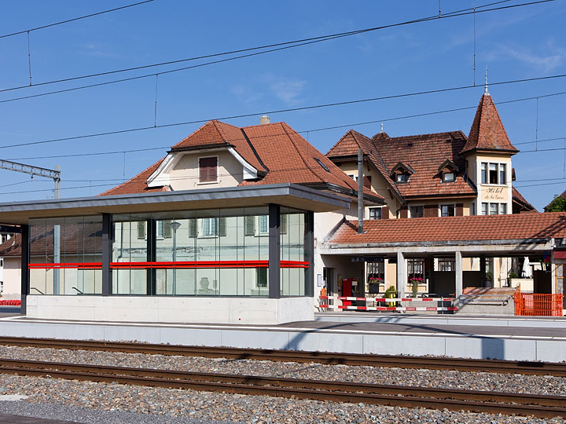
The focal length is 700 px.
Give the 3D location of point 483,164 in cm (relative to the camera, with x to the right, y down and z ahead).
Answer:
(1430, -339, 5045)

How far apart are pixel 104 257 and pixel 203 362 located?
938 cm

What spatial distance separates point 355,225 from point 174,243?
1486 cm

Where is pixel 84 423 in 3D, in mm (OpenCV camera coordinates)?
(-2534, 2704, 8948)

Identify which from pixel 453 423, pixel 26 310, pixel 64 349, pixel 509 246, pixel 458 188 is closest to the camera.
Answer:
pixel 453 423

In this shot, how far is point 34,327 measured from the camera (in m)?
21.0

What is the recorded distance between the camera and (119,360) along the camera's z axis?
1560 centimetres

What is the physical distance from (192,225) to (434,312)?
12.9m

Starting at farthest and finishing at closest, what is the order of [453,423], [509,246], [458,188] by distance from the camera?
[458,188]
[509,246]
[453,423]

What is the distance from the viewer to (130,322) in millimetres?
22635

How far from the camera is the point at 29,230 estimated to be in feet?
85.4

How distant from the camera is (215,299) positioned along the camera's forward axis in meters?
21.6

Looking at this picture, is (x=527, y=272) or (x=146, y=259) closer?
(x=146, y=259)

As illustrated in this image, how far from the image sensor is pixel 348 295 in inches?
1331

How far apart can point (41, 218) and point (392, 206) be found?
30890mm

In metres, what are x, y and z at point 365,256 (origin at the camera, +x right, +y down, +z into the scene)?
(3.94, 2.11, 33.58)

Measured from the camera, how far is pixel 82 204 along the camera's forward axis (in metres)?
22.4

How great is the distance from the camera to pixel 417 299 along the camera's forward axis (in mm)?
29699

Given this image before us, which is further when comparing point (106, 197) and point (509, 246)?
point (509, 246)

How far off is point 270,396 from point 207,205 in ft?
36.7

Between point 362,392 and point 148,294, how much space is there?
13.0 metres

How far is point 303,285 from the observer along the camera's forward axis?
2270cm

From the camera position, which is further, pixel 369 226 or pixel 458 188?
pixel 458 188
